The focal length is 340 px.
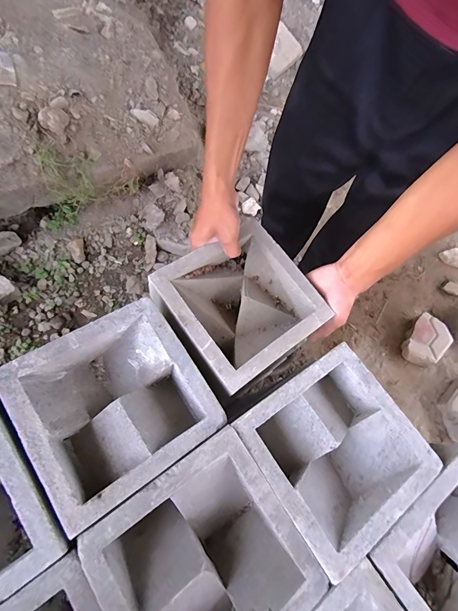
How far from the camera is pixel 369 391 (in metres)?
0.455

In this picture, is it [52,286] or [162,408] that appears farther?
[52,286]

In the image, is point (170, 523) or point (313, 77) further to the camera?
point (313, 77)

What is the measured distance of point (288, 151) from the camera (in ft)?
2.062

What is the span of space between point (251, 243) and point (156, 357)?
23.6cm

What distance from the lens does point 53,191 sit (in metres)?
0.898

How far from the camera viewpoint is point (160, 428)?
421mm

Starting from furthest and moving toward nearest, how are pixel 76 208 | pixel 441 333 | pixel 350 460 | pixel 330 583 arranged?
pixel 441 333 > pixel 76 208 > pixel 350 460 > pixel 330 583

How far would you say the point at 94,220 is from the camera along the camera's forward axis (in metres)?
1.062

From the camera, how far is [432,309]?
120.6cm

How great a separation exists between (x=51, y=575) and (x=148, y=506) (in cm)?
10.3

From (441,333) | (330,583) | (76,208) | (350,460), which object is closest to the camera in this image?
(330,583)

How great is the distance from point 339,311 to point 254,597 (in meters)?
0.364

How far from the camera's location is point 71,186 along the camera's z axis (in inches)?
36.45

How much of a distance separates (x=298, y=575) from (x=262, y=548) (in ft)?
0.157

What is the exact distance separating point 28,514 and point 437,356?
1.138 metres

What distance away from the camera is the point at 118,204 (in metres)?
1.079

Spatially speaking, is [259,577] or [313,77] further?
[313,77]

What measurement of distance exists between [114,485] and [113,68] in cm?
109.9

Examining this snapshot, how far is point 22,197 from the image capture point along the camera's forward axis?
888 millimetres

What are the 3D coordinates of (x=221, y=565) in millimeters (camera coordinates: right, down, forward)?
(-8, 305, 402)

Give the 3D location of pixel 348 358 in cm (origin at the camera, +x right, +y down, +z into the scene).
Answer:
(16.9, 7.4, 47.2)

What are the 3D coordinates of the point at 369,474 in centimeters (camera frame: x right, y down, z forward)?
(19.2, 22.9, 45.9)
